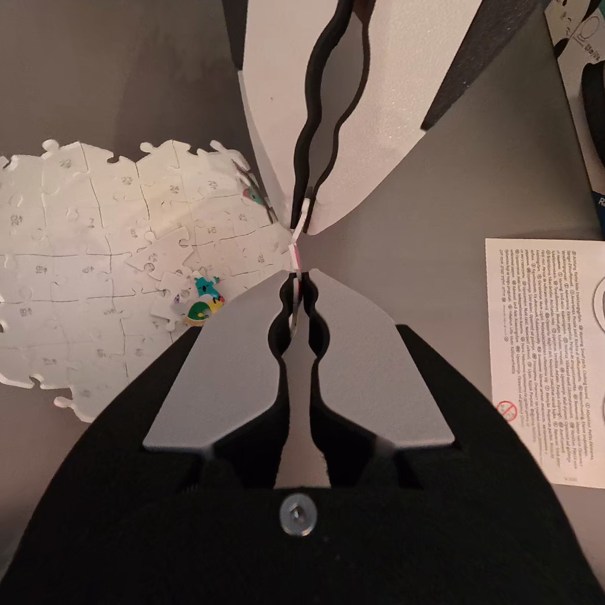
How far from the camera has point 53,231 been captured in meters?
0.15

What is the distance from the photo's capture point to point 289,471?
0.19 m

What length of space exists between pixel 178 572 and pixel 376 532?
1.13 inches

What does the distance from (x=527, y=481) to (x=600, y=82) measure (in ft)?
0.90

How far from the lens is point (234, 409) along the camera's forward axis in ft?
0.24

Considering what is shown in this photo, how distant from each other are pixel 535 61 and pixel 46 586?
1.182 feet

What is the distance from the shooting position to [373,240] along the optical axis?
214 millimetres

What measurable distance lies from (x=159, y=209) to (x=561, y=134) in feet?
0.92

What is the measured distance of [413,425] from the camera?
69 mm

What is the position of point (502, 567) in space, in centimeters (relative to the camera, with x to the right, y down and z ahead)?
(2.8, 3.7, 4.6)

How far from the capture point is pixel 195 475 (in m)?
0.06

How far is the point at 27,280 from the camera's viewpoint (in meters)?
0.14

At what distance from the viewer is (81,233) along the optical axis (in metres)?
0.16

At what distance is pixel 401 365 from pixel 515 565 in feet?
0.14

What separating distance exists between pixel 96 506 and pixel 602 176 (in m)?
0.30

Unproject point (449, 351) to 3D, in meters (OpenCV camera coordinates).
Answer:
(0.093, 0.031, 0.203)

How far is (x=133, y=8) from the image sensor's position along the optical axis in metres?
0.24

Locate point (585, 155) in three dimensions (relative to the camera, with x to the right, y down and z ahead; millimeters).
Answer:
(198, -103, 220)
